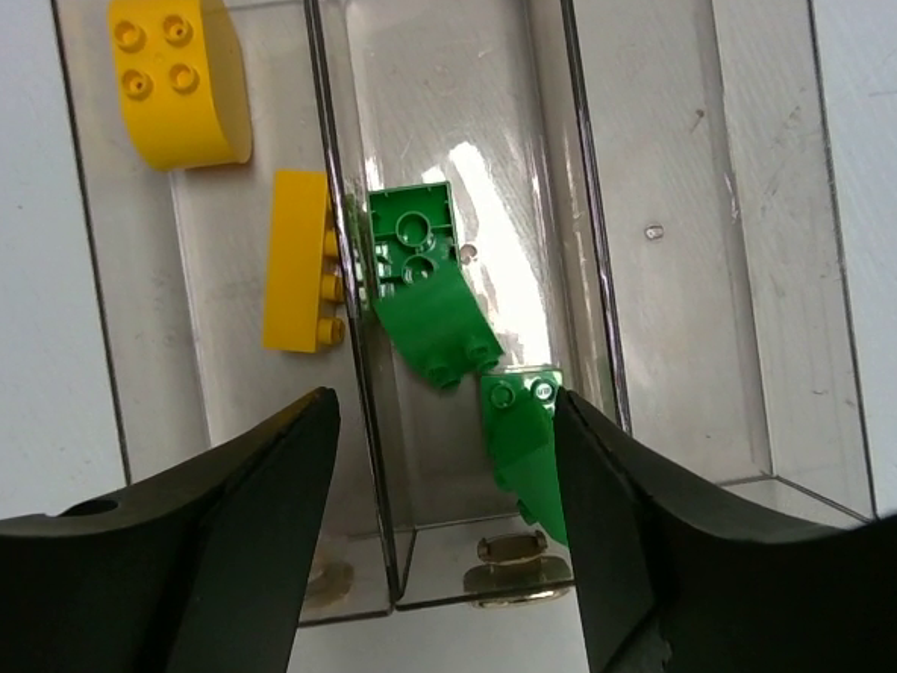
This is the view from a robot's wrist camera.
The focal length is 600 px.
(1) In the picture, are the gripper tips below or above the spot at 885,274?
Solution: Below
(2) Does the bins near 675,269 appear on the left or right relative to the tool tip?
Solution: Right
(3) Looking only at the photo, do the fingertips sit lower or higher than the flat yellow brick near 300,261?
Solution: Lower
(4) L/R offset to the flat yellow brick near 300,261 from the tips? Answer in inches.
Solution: 2.1 inches to the left
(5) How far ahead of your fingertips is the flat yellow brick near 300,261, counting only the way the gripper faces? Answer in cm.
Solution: 7.2 centimeters
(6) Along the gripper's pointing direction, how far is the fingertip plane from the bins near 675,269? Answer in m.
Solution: 0.097 meters
